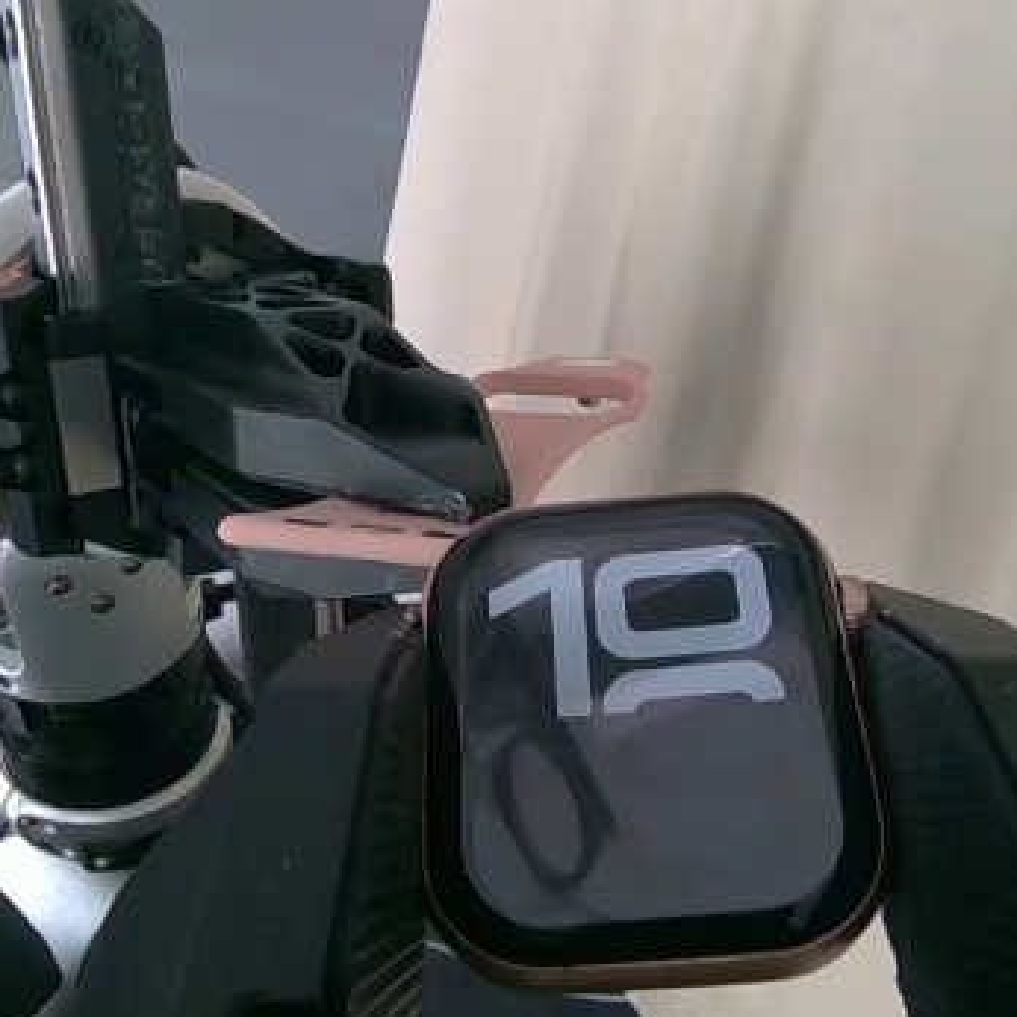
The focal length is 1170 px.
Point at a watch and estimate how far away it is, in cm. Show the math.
Position in the image: (655, 732)
Opposite edges: (634, 500), (662, 985)
Size in pixels = √((662 − 634)² + (985 − 500)²) = 486 px
Real size ≈ 3.9 cm
Distance = focal length × real size / size in pixels = 1170 × 3.9 / 486 = 9.4 cm
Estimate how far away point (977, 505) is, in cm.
19.3
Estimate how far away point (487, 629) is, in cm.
9.6
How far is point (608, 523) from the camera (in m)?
0.100
